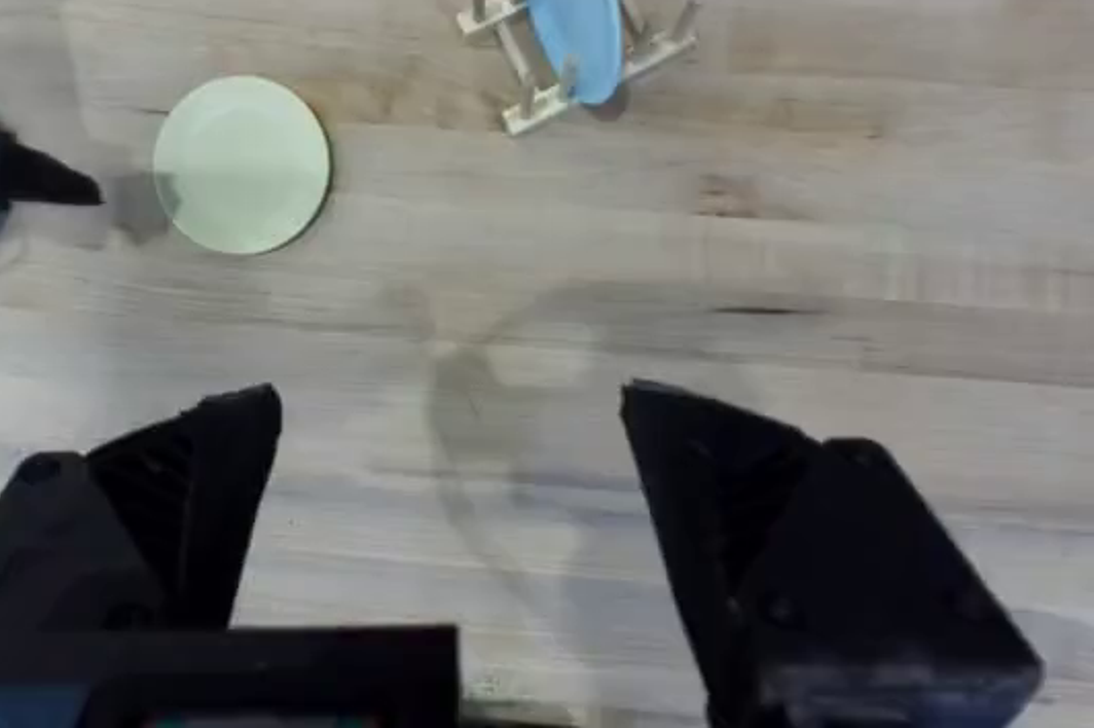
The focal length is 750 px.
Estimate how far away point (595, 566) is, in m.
0.485
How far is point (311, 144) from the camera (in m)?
0.488
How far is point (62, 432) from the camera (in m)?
0.503
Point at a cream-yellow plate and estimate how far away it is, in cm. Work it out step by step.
Position in the image: (241, 155)
Edge pixels: (242, 77), (242, 253)
Size in the image = 253 - 77 = 176 px
Actual size ≈ 11.5 cm
Depth = focal length · actual size / size in the image = 750 · 11.5 / 176 = 49.0 cm
